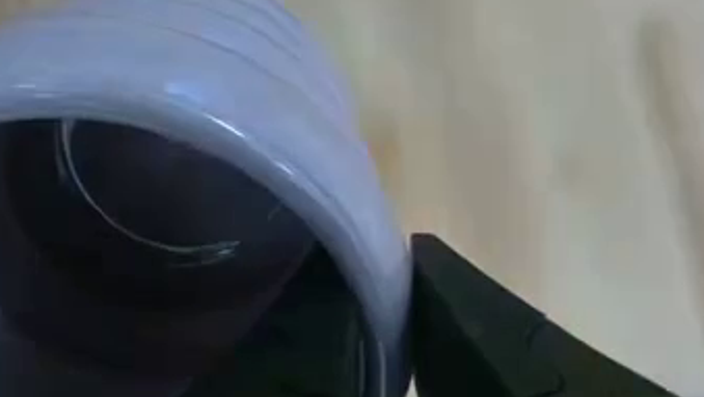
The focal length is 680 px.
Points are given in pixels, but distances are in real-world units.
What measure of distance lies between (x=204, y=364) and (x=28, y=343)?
0.03 meters

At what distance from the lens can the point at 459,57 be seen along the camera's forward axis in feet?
0.84

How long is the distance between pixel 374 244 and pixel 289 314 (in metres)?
0.02

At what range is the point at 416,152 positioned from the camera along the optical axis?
25.9cm

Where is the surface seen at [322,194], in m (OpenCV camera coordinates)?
(-0.004, -0.001, 0.082)

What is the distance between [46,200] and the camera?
0.445ft

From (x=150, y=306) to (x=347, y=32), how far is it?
0.15 m

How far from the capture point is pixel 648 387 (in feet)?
0.22

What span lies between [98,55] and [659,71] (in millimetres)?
222

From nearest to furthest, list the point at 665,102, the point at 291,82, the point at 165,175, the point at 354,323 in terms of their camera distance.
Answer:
the point at 354,323
the point at 291,82
the point at 165,175
the point at 665,102

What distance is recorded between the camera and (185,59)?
83 mm

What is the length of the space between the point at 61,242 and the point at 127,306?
0.74 inches

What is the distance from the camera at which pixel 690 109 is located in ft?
0.81

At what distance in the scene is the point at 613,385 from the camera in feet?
0.21

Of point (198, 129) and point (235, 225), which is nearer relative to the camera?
point (198, 129)

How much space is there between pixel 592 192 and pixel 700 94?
0.05m

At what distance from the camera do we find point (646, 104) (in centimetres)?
24.8

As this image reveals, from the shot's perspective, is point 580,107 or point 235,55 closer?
point 235,55

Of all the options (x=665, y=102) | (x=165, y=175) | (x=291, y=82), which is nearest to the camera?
(x=291, y=82)

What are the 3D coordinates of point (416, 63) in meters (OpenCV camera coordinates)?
(0.024, -0.052, 0.257)

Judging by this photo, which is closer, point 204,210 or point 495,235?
point 204,210

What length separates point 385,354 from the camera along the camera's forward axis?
0.09 meters

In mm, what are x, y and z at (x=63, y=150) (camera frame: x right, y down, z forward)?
(-60, -10, 137)
